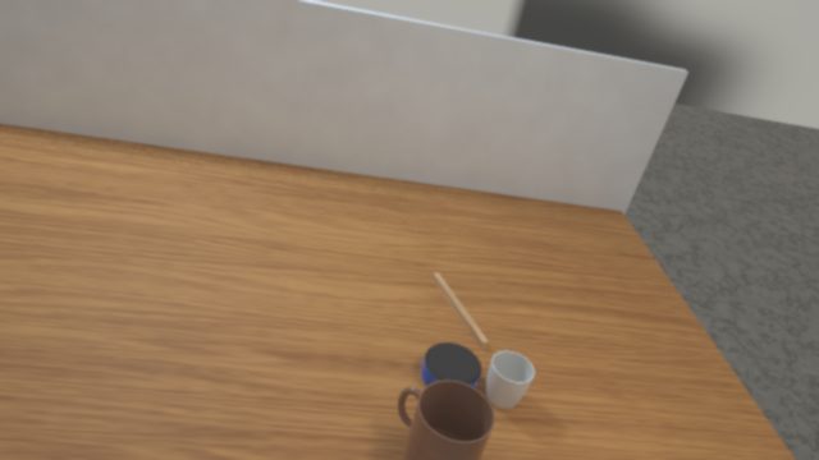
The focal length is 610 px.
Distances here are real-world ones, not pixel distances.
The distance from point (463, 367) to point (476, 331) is 4.5 inches.
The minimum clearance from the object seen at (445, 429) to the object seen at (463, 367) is 2.2 inches.
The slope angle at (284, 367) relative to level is 0°.
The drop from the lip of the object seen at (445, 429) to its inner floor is 3.5 inches.
